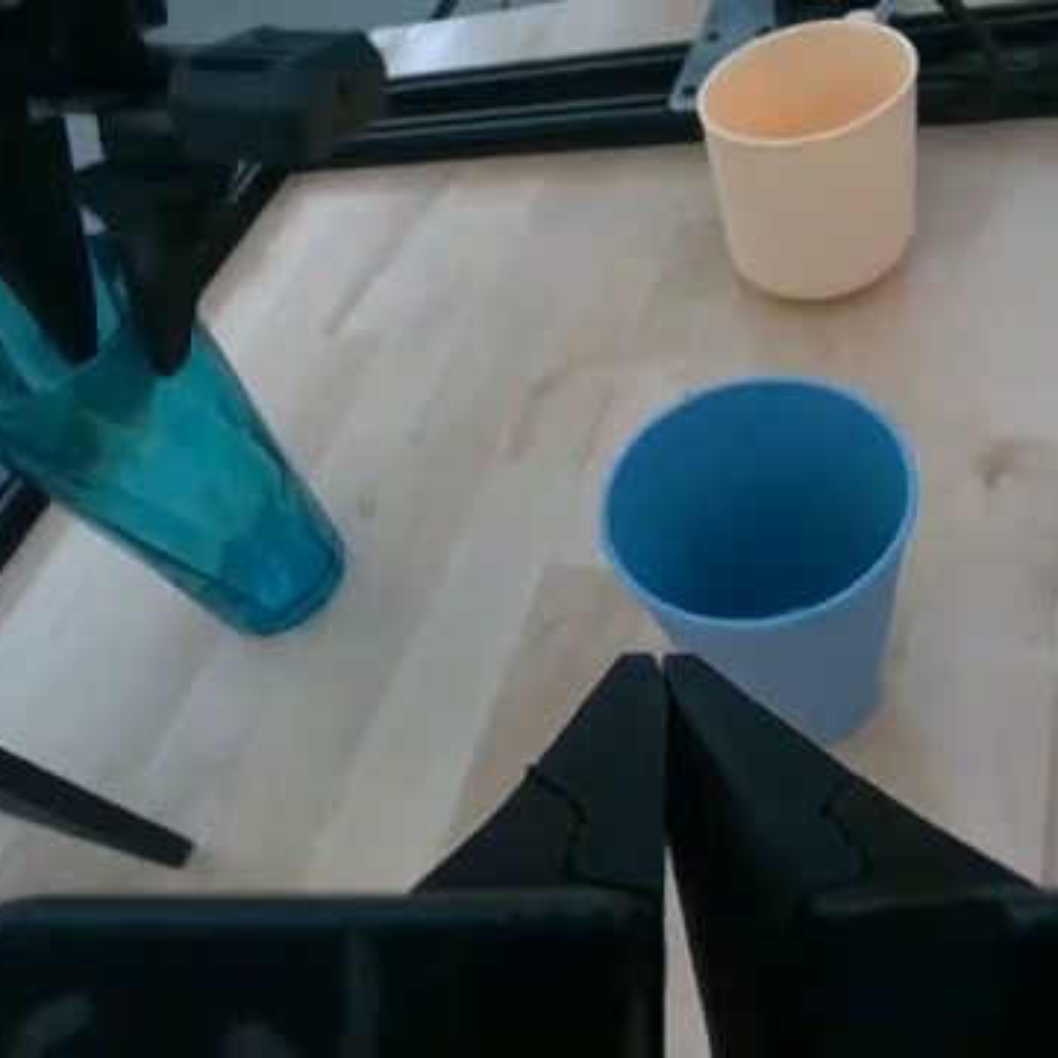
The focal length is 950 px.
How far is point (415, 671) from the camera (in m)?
0.378
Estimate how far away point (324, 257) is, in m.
0.578
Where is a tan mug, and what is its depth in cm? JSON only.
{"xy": [806, 101], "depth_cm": 41.4}
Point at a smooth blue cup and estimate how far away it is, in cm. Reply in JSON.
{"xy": [759, 509], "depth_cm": 30.0}
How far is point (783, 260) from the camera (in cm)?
40.8
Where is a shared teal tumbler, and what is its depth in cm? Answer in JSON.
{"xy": [139, 445], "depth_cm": 31.4}
